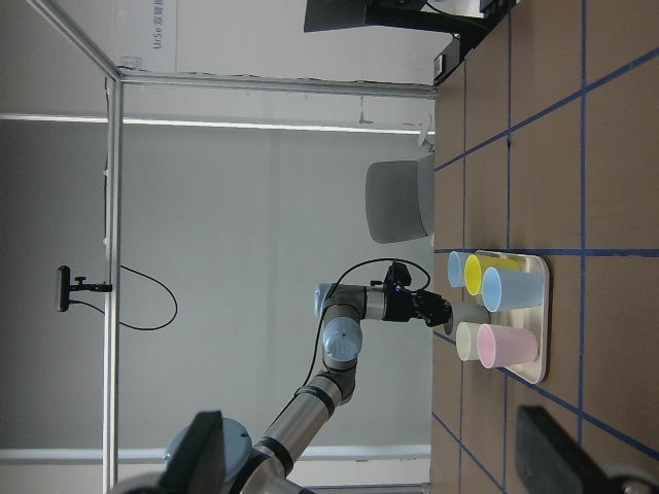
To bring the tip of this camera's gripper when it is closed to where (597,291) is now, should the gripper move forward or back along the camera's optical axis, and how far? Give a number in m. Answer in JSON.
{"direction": "forward", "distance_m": 0.513}

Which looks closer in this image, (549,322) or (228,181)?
(549,322)

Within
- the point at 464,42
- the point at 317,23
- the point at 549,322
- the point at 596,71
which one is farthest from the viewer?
the point at 317,23

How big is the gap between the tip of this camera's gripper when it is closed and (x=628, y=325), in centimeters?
58.4

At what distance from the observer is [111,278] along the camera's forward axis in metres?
1.321

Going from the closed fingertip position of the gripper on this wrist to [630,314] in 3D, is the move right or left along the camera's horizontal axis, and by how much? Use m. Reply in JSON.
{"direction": "right", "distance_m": 0.369}

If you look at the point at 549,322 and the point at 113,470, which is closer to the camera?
the point at 549,322

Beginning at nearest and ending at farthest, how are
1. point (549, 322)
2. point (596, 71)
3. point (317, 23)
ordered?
1. point (596, 71)
2. point (549, 322)
3. point (317, 23)

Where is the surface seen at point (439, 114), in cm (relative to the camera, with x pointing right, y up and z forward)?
(31.2, 38.4, 139.0)

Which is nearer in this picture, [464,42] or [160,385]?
[464,42]

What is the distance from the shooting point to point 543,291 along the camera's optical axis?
2.617 ft

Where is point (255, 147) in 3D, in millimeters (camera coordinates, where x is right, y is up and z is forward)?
(-418, 549, 2645)

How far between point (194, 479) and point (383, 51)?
281.4 centimetres

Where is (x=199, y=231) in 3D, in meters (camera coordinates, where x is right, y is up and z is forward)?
(-0.725, 0.088, 2.624)

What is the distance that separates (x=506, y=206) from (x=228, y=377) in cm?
206.6

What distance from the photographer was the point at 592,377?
0.681m

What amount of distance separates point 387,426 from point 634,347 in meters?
2.274

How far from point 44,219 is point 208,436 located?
286.3 cm

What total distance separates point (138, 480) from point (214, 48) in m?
2.610

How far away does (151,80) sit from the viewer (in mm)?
1363

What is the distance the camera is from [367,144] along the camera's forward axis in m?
2.682

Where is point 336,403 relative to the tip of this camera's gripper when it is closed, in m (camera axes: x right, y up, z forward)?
(-0.003, -0.250, 0.778)

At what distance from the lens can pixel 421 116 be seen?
2684 millimetres

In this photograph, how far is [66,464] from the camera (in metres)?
2.559

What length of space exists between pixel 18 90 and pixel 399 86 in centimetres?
221.6

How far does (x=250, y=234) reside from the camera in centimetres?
263.9

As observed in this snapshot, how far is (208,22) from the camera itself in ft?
8.512
